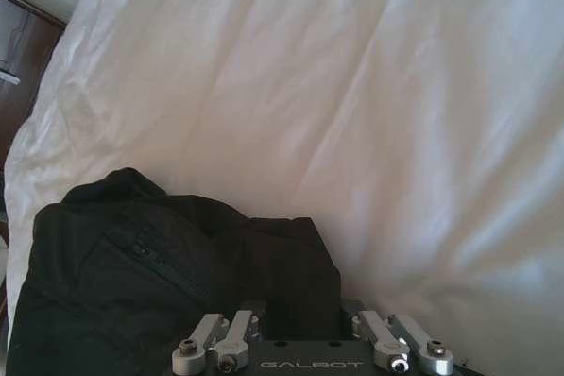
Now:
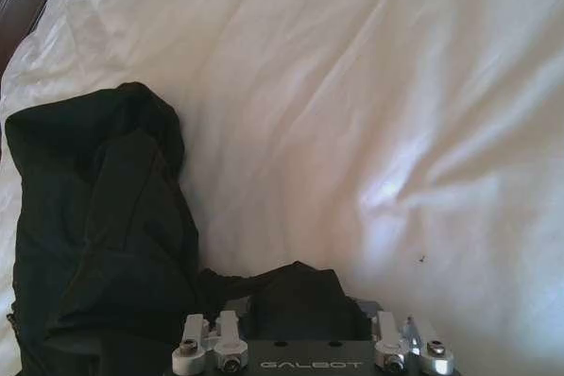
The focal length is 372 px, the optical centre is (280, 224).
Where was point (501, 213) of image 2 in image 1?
[554, 309]
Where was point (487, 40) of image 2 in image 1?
[491, 98]
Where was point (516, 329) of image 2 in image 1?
out of view
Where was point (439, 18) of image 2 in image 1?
[431, 77]
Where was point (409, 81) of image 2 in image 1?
[411, 150]
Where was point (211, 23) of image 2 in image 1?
[191, 98]
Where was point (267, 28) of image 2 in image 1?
[249, 100]
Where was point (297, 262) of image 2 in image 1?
hidden
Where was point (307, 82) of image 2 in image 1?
[299, 156]
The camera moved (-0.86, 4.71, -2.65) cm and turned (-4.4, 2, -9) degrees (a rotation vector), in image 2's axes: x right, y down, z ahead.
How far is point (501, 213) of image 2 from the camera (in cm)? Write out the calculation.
Match in image 1: (554, 309)
Lens distortion: small
Corrected for the turn = (554, 309) rotated by (4.4, -2, 9) degrees = (516, 317)
Disparity in y = 317 - 213 = 104 px
Pixels from centre = 317 - 224 = 93 px
Depth = (focal length * move down - pixels from centre * move ahead) / disparity = (372 * 4.71 - 93 * (-2.65)) / 104 = (1752.12 - (-246.45)) / 104 = 1998.57 / 104 = 19.2 cm
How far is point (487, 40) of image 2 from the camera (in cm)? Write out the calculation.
Match in image 1: (491, 98)
Lens distortion: small
Corrected for the turn = (491, 98) rotated by (4.4, -2, 9) degrees = (499, 103)
Disparity in y = 103 - 40 = 63 px
Pixels from centre = 103 - 224 = -121 px
Depth = (focal length * move down - pixels from centre * move ahead) / disparity = (372 * 4.71 - (-121) * (-2.65)) / 63 = (1752.12 - 320.65) / 63 = 1431.47 / 63 = 22.7 cm
